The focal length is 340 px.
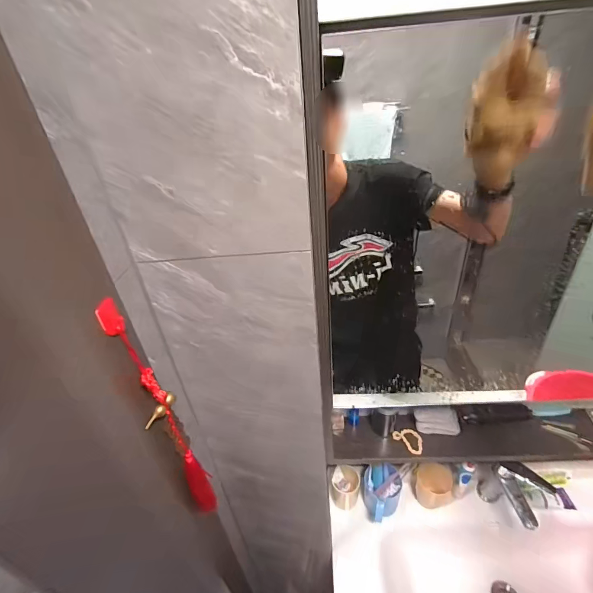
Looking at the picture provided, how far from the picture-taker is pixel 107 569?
1.05m

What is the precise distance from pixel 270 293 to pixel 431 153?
1411 millimetres

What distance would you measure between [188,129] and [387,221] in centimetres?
67.1

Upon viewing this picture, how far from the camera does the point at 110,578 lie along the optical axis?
1.06m

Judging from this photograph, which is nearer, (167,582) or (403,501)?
(403,501)

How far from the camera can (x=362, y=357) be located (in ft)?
3.34

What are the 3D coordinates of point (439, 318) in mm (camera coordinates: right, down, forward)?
(883, 138, 2073)

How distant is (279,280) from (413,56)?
136.5 cm

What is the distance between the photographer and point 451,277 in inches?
76.23

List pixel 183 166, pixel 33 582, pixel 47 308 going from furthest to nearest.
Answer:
pixel 33 582, pixel 47 308, pixel 183 166

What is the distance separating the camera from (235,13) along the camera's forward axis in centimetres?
24.4

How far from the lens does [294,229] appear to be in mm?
334

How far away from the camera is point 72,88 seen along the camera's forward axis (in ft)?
0.88

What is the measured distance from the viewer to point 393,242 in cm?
88.4

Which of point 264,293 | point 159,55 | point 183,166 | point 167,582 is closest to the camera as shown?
point 159,55

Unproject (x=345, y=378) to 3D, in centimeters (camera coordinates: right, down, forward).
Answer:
(14.9, 24.9, 102.5)

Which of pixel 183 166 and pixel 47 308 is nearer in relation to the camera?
pixel 183 166

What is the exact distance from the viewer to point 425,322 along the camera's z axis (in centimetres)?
212.7

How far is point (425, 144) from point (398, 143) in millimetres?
115

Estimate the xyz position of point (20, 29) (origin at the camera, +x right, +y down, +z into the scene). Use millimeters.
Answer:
(-196, -190, 239)

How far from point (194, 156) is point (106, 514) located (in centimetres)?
118.7

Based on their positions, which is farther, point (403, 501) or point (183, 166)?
point (403, 501)

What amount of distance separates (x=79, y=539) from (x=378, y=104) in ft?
5.96
